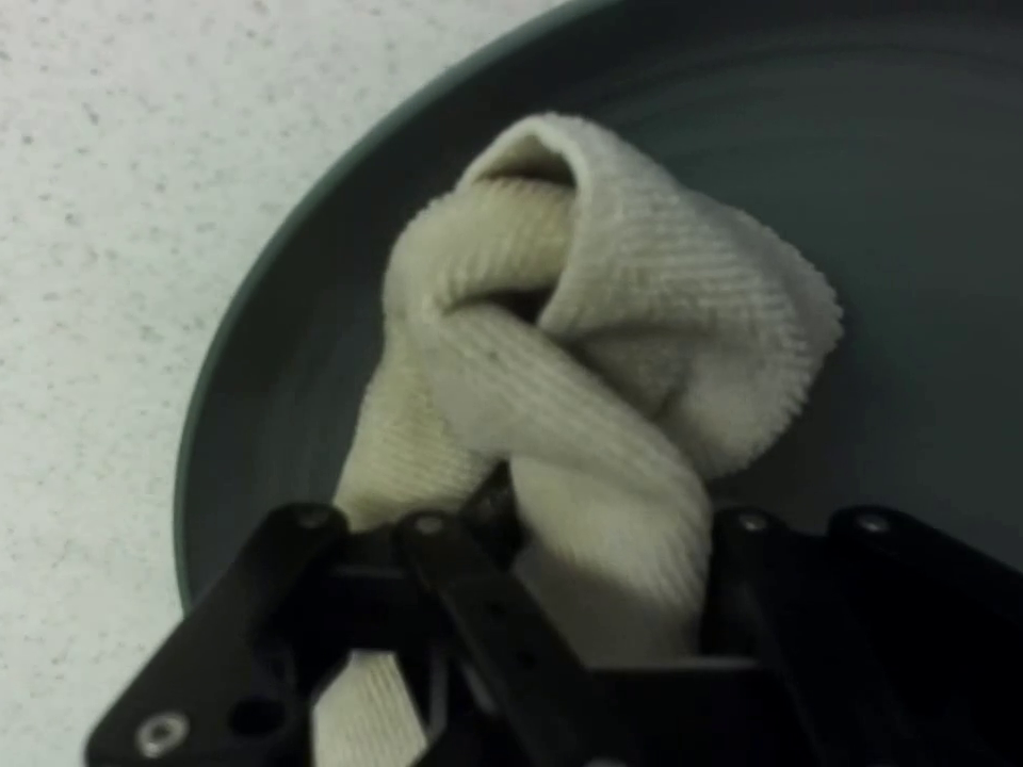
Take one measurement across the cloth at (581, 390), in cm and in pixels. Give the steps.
Physical span ≈ 7.4 cm
Opposite edges: (384, 298), (743, 466)
Apparent span = √((743 − 384)² + (466 − 298)²) = 396 px
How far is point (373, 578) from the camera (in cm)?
12.0
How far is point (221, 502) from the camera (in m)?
0.20
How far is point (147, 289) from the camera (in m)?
0.18
